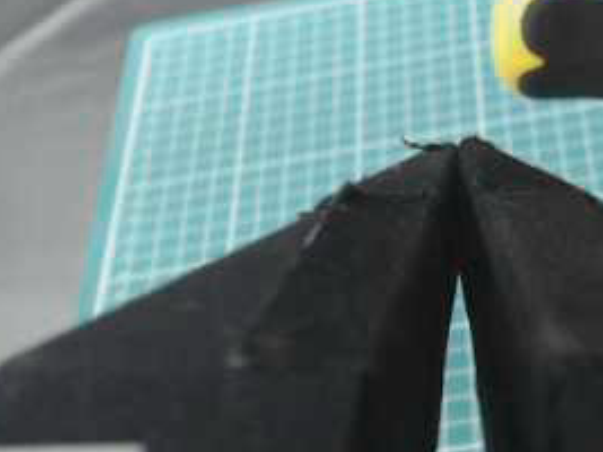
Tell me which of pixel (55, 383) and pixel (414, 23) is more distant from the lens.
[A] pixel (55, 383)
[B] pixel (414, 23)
B
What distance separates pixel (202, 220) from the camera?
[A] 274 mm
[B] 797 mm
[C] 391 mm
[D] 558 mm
D
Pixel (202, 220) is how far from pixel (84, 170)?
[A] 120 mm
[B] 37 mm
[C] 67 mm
C
